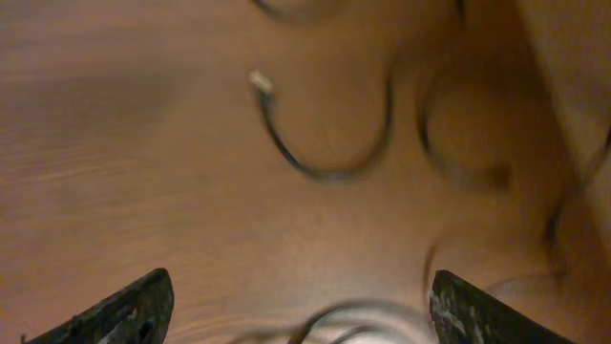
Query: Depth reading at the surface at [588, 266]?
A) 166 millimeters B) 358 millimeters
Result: B
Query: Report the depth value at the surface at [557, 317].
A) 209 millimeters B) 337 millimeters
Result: B
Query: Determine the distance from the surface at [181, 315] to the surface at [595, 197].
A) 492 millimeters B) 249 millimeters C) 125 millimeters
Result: A
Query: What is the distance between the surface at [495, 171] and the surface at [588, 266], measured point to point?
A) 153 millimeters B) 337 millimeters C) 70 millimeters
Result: A
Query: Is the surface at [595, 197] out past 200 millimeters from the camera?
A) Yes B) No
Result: A
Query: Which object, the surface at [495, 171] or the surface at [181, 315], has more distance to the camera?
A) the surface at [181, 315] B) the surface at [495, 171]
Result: B
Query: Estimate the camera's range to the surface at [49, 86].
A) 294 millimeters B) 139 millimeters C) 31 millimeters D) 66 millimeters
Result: A
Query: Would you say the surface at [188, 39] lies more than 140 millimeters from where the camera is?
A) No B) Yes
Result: B
